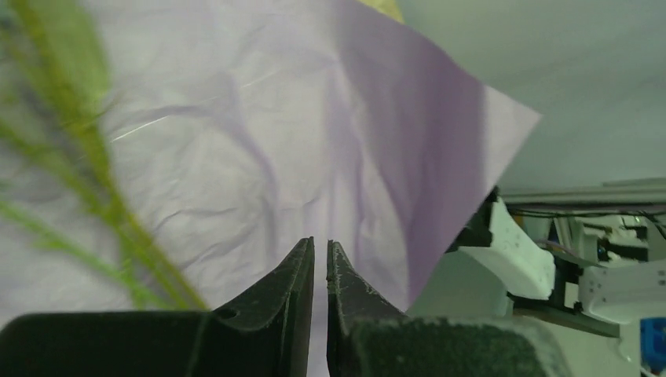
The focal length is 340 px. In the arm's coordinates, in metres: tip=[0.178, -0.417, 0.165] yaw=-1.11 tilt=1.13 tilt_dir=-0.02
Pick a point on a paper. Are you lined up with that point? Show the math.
Paper: pixel (301, 126)
Going straight down, the gripper lands at: (186, 235)
Error right in the picture ~ 0.095 m
Error up in the picture ~ 0.100 m
Picture right, in the arm's axes = (cos(yaw), sin(yaw)) = (cos(-1.11), sin(-1.11)) = (0.445, -0.896)
Picture up, in the arm's axes = (-sin(yaw), cos(yaw)) = (0.896, 0.445)
Move = error right * picture right + error up * picture up = 0.095 * (0.445, -0.896) + 0.100 * (0.896, 0.445) = (0.132, -0.041) m
New position = tip + move = (0.178, -0.417) + (0.132, -0.041) = (0.310, -0.458) m
Length of the move = sqrt(0.132**2 + (-0.041)**2) = 0.138 m
Lined up (within 0.02 m)? 0.138 >= 0.02, so no
